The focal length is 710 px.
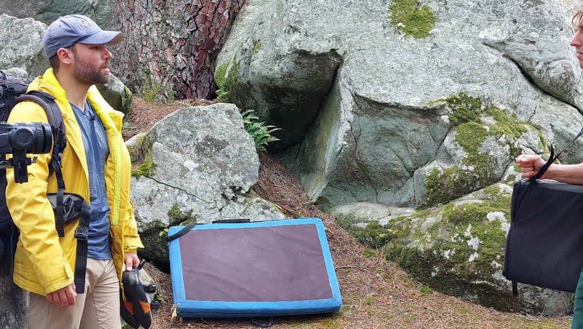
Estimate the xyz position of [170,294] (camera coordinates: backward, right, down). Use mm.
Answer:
(-6129, -1041, 1122)

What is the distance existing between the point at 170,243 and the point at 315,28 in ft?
9.52

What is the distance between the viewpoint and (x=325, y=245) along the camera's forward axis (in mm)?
6433

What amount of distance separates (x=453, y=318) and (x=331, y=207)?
2.02m

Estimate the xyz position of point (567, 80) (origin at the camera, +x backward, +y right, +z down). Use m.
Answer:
(-7.59, 2.97, -0.90)

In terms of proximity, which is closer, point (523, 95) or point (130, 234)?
point (130, 234)

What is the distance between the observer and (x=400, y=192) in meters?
7.47

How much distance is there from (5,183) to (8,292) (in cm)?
66

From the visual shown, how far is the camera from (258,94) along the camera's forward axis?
817cm

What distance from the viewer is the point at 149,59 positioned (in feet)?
29.4

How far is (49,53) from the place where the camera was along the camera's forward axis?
11.7 feet

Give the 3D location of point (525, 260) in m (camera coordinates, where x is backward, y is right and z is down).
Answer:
(-3.84, 1.27, 0.52)

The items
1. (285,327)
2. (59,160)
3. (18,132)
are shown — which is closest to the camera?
(18,132)

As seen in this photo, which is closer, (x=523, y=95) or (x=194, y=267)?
(x=194, y=267)

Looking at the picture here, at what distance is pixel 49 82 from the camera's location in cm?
353

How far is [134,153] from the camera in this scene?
6946mm

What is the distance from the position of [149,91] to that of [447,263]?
442 centimetres

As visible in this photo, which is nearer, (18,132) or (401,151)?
(18,132)

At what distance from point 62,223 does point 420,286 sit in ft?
13.7

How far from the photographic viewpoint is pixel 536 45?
7.60 metres

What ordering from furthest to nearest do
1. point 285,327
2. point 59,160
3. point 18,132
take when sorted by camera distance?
point 285,327, point 59,160, point 18,132

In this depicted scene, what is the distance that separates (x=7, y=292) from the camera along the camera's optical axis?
3671 mm

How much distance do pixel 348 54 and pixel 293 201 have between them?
167cm
